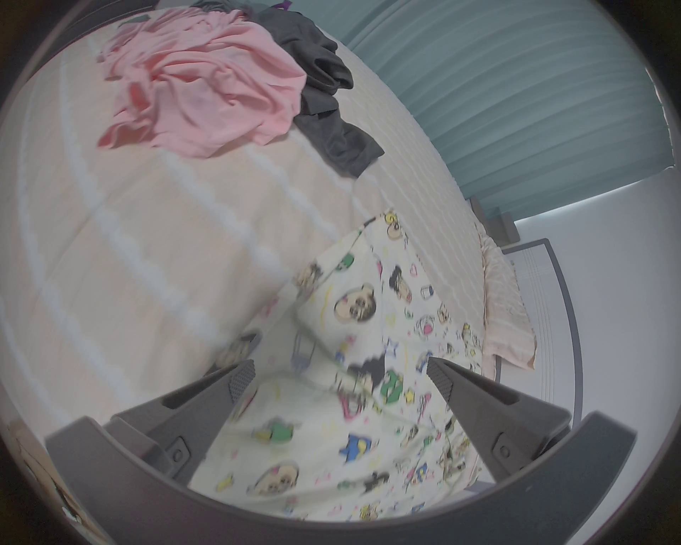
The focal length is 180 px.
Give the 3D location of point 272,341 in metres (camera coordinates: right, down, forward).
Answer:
(-0.055, 0.056, 0.139)

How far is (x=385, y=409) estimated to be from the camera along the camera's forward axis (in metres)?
0.19

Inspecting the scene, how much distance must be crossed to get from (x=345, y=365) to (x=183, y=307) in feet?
0.49

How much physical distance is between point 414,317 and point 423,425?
0.629 ft

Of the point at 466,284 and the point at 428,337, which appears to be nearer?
the point at 428,337

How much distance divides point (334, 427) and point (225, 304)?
0.506 feet

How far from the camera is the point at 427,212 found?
423mm

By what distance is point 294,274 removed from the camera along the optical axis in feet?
0.55

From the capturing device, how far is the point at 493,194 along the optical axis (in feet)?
3.73

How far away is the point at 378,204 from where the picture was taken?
0.924ft

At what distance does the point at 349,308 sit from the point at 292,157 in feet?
0.63

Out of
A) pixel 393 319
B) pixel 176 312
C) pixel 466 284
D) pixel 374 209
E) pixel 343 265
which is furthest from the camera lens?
pixel 466 284

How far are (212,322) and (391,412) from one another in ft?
0.76

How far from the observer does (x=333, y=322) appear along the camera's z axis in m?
0.17

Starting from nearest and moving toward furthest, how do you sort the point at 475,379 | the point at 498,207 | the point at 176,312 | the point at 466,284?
the point at 475,379 < the point at 176,312 < the point at 466,284 < the point at 498,207

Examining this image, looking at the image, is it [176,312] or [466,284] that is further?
[466,284]

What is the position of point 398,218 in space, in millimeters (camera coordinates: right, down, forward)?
(107, -99, 317)

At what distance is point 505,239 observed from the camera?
107.7 centimetres

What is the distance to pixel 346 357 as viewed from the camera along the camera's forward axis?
0.17 metres

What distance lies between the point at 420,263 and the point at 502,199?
5.058ft

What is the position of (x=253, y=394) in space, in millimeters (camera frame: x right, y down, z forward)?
(-66, 93, 117)

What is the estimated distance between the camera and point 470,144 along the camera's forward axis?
2.987 feet

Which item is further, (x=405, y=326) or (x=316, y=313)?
(x=405, y=326)
